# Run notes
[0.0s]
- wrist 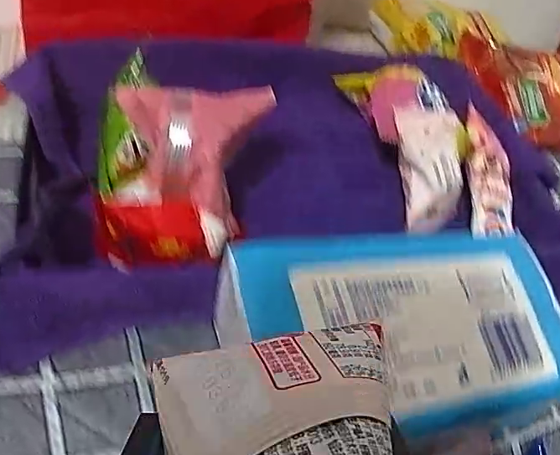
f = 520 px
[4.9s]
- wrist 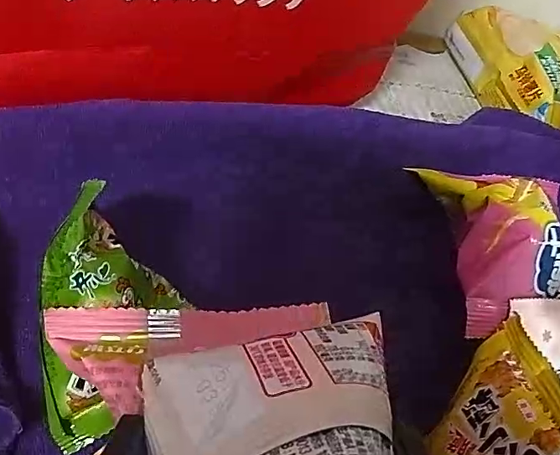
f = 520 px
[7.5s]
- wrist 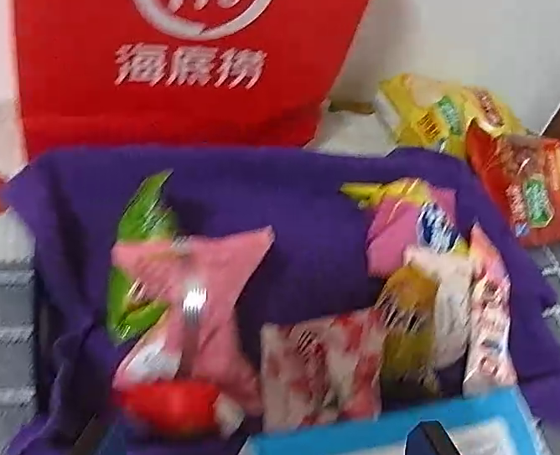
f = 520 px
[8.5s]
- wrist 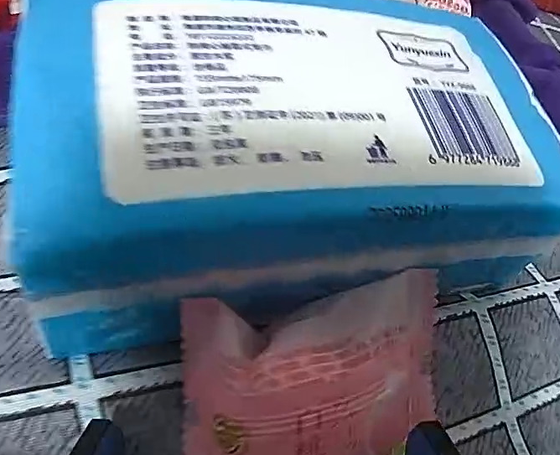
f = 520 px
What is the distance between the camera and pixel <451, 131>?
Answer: approx. 12.7cm
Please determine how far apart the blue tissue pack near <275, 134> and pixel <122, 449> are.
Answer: approx. 7.8cm
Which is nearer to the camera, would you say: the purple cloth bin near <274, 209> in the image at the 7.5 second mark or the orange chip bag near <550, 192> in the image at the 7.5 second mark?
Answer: the purple cloth bin
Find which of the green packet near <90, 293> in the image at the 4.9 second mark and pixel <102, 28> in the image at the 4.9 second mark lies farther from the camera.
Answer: pixel <102, 28> in the image at the 4.9 second mark
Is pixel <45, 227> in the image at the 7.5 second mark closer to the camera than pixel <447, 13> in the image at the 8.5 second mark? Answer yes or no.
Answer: no
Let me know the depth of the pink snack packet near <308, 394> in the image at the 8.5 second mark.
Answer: approx. 11.2cm
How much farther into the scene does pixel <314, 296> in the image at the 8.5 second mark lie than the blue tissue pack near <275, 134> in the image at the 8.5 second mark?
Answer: approx. 2.1cm
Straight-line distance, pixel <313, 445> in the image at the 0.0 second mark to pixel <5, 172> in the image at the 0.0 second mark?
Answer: approx. 26.0cm
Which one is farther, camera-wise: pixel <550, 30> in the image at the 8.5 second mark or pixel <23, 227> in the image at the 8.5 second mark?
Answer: pixel <550, 30> in the image at the 8.5 second mark
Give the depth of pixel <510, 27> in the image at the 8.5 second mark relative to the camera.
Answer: approx. 24.7cm
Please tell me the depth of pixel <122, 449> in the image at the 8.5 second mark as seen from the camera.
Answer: approx. 10.6cm
